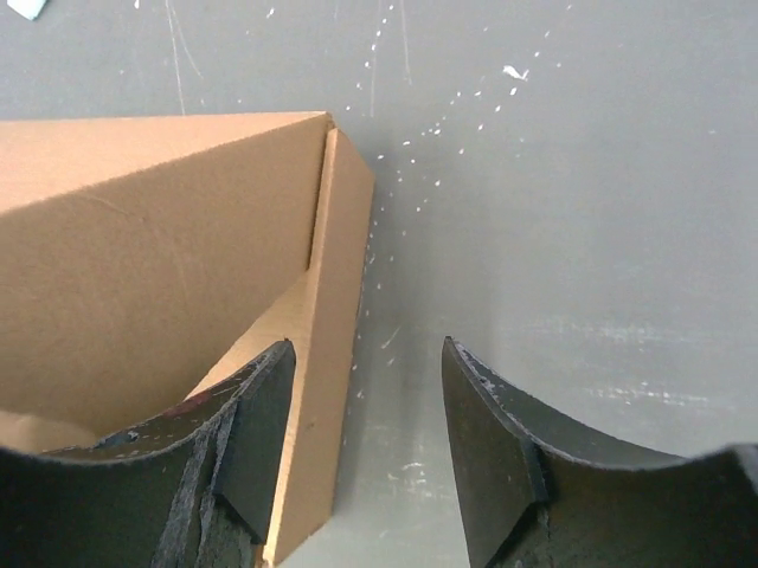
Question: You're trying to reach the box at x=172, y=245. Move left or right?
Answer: left

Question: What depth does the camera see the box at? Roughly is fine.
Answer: 12 cm

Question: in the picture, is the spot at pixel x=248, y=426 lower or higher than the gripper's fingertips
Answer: lower

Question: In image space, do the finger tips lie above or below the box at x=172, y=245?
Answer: below

